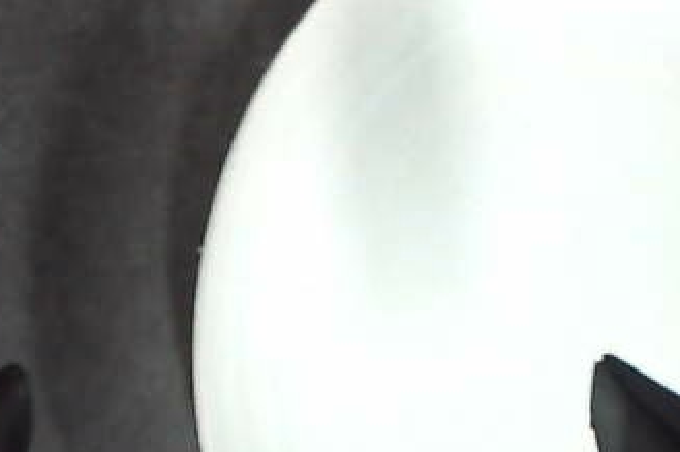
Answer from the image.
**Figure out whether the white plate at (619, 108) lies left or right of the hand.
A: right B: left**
A

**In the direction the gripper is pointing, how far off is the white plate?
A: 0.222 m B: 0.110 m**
B

